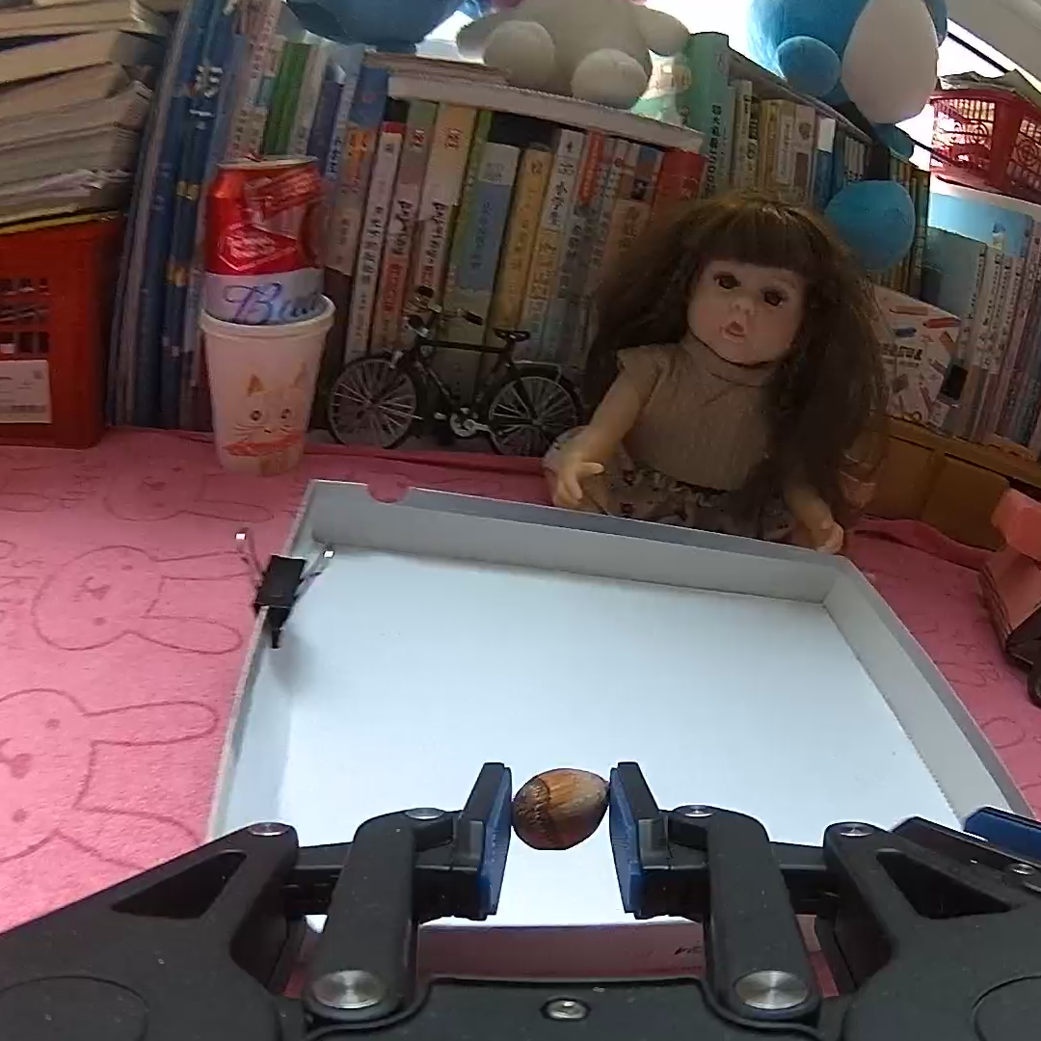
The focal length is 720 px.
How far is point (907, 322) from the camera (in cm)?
47.4
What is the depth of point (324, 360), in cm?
44.0
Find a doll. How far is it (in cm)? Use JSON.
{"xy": [725, 387], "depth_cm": 39.9}
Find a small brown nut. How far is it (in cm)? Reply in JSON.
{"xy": [558, 808], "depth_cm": 14.7}
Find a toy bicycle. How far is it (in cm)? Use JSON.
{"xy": [455, 396], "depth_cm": 46.2}
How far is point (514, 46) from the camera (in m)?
0.372
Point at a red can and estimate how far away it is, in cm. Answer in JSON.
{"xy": [265, 222], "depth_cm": 30.0}
